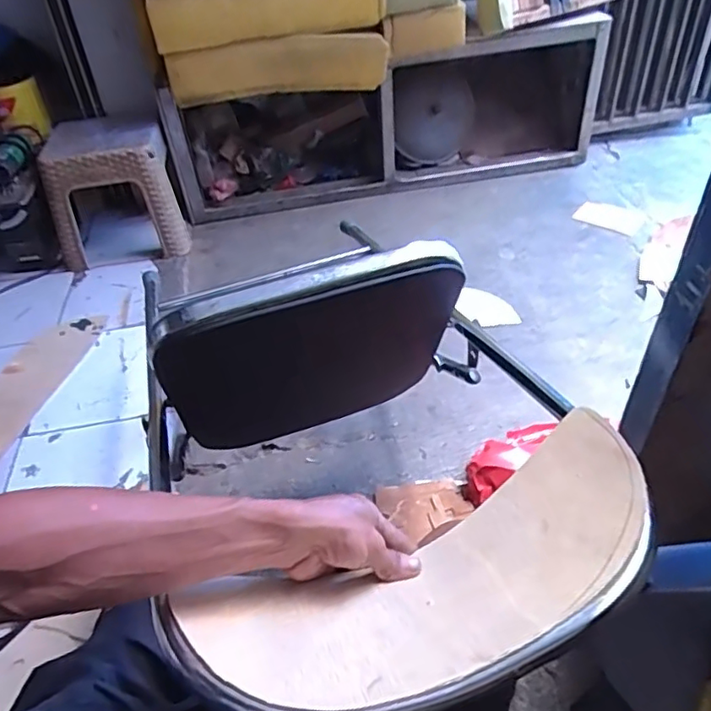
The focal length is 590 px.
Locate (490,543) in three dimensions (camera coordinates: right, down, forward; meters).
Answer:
(0.115, 0.162, 0.519)

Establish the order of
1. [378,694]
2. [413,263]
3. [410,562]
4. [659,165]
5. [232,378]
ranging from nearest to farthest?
1. [378,694]
2. [410,562]
3. [413,263]
4. [232,378]
5. [659,165]

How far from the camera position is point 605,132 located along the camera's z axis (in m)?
2.164

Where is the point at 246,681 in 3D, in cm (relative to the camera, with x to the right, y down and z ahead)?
(-7.3, 21.6, 39.6)

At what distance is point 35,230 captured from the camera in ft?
4.632

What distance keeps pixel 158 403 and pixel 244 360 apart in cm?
11.4

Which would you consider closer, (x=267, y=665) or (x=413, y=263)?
(x=267, y=665)

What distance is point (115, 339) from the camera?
128.7 centimetres

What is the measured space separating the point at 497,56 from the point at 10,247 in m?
1.357

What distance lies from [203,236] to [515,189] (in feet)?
2.957

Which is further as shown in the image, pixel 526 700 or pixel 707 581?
pixel 707 581

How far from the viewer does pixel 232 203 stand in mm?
1707

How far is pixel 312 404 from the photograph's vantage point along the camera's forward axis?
0.840m

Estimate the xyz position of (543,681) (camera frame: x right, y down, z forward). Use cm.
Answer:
(23.3, 40.6, 75.6)

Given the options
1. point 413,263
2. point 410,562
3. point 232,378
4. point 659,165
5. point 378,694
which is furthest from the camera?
point 659,165

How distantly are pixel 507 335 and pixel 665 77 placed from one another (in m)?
1.472

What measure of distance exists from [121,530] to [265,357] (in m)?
0.335

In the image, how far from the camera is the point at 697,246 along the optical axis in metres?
0.554

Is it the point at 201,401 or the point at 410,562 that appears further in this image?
the point at 201,401

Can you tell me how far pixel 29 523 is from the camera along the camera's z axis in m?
0.367

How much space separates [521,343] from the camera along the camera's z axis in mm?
1216

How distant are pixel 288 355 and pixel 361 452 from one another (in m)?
0.378

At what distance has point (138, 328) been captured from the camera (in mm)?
1307
